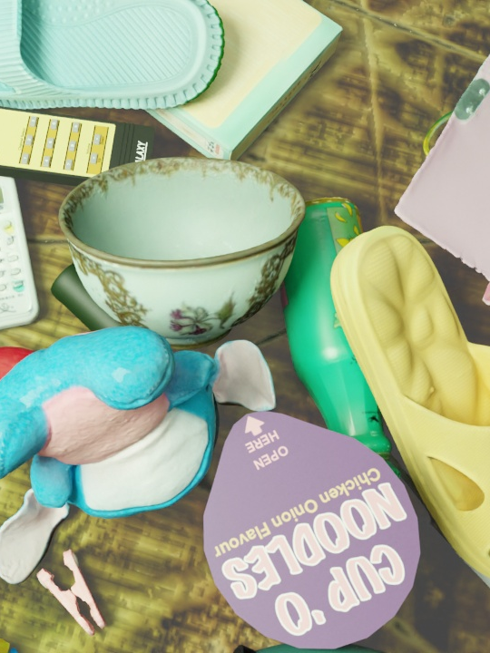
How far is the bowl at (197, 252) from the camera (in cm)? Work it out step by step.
Opposite edges: (59, 216), (303, 216)
True size ≈ 16.7 cm
Size in pixels = 303 − 59 = 244 px
Focal length ≈ 830 px
Depth = focal length × true size / size in pixels = 830 × 16.7 / 244 = 56.8 cm
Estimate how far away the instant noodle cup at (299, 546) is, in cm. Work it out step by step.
Opposite edges: (293, 417), (294, 648)
True size ≈ 14.7 cm
Size in pixels = √((294 − 293)² + (648 − 417)²) = 231 px
Depth = focal length × true size / size in pixels = 830 × 14.7 / 231 = 52.8 cm
